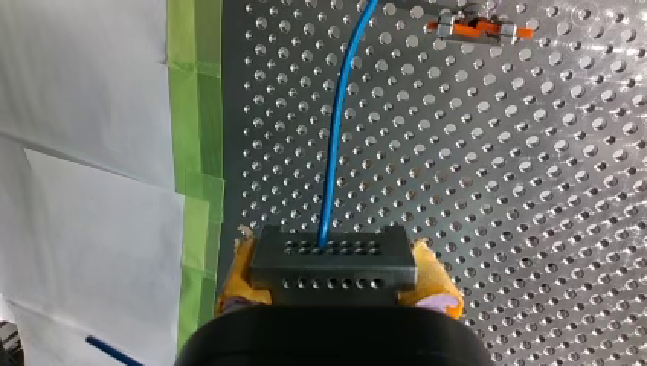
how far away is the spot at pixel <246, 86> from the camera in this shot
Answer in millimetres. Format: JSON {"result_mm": 389}
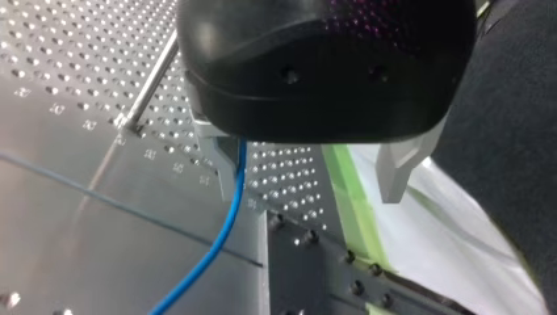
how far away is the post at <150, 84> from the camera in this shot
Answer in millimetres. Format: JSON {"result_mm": 261}
